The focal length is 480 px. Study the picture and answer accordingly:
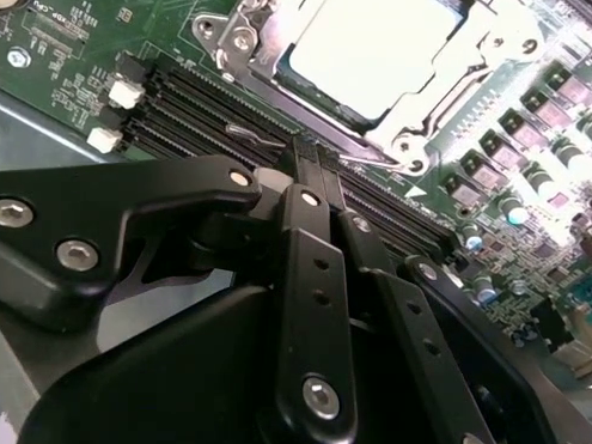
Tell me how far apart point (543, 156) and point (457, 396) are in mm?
139

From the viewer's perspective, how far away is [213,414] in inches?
2.48

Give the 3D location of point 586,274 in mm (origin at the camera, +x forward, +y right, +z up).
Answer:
(220, 130, -23)

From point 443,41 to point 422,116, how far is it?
1.06 inches

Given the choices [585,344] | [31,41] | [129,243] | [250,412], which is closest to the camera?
[250,412]

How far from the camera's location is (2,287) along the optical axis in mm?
67

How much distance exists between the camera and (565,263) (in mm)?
217

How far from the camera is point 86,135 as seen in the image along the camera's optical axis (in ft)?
0.593

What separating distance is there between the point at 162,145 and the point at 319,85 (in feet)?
0.212

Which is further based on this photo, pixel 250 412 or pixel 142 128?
pixel 142 128

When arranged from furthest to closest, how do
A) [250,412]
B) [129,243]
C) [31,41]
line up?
[31,41] → [129,243] → [250,412]

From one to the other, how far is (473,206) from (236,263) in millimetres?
124

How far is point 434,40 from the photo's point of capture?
0.501ft

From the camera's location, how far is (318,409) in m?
0.063

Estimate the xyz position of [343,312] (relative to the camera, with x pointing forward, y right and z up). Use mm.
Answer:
(83, 8, -16)

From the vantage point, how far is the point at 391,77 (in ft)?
0.524

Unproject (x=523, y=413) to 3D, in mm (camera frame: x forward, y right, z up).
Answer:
(90, 41, -35)

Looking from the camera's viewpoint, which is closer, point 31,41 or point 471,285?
point 31,41

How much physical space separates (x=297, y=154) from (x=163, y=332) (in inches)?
3.38

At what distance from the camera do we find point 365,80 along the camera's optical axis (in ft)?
0.525

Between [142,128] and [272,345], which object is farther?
[142,128]

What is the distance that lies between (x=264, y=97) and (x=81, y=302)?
0.118 m

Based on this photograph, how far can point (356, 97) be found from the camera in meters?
0.163
